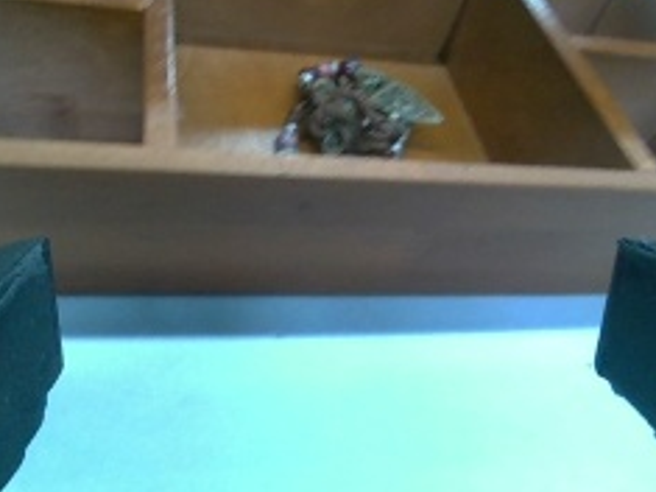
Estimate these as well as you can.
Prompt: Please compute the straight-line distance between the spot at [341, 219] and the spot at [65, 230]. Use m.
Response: 0.067 metres

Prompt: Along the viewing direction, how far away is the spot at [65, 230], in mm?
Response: 137 millimetres

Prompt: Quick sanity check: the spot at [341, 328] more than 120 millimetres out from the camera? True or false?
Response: True

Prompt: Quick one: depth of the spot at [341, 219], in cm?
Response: 15.1 centimetres

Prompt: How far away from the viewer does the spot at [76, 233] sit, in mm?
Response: 139 millimetres

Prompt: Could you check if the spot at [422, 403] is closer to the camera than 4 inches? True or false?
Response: False

